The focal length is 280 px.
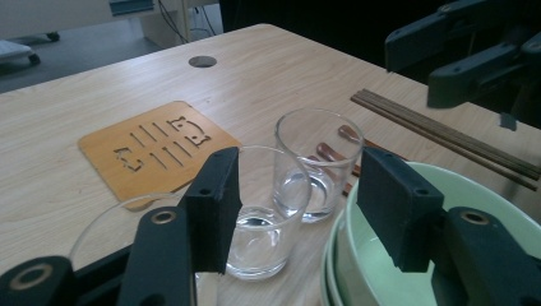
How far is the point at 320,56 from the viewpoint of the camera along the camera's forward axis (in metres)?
0.547

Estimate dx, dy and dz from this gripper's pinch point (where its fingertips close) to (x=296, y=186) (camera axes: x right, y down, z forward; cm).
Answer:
(0.9, 1.8, 9.3)

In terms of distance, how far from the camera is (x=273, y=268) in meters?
0.215

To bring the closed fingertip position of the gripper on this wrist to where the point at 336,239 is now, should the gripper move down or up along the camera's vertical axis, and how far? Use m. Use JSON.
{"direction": "down", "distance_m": 0.040}

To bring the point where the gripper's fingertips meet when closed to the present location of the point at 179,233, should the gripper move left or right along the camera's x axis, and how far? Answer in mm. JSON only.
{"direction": "left", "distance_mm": 31}

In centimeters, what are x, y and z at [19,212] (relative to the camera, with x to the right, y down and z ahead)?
(-22.7, 5.4, 24.8)

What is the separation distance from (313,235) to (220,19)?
1.925 m

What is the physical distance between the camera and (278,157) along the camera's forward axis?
0.214m

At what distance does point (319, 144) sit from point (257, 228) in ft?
0.433

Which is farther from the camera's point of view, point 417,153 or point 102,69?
point 102,69

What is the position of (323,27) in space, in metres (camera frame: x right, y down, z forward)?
(0.266, -0.644, 1.414)

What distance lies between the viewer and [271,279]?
0.727ft

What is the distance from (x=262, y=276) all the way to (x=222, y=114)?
0.755 feet

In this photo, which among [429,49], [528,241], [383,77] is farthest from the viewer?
[383,77]

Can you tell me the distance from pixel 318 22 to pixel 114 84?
125.1 cm

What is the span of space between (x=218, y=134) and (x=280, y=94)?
0.134m

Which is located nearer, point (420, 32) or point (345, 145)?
point (420, 32)

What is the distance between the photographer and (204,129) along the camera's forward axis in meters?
0.349

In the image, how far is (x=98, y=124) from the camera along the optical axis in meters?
0.345

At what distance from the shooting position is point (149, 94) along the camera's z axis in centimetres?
40.2

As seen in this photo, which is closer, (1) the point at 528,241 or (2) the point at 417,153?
(1) the point at 528,241

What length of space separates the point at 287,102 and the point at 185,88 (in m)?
0.157

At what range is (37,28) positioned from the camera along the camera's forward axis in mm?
1165

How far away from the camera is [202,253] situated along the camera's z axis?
3.04 inches

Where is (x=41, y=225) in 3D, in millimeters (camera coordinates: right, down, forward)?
(-201, 63, 240)

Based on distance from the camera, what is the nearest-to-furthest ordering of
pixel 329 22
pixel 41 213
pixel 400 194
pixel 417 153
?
1. pixel 400 194
2. pixel 41 213
3. pixel 417 153
4. pixel 329 22

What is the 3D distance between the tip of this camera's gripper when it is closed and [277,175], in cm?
11.8
